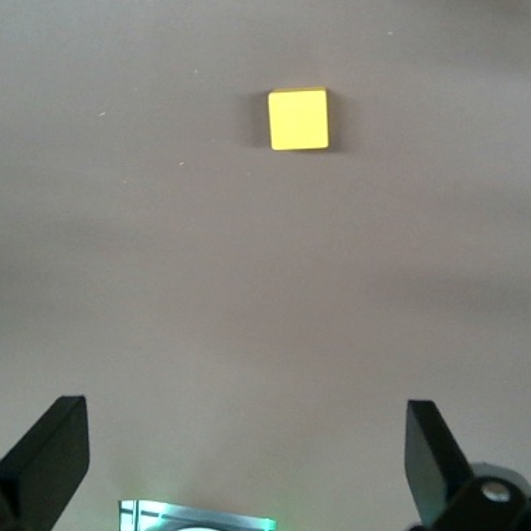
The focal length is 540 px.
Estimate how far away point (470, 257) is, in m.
0.546
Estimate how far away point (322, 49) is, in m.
0.496
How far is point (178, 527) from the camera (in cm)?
67.3
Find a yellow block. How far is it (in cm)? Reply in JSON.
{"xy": [299, 121], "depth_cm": 46.7}
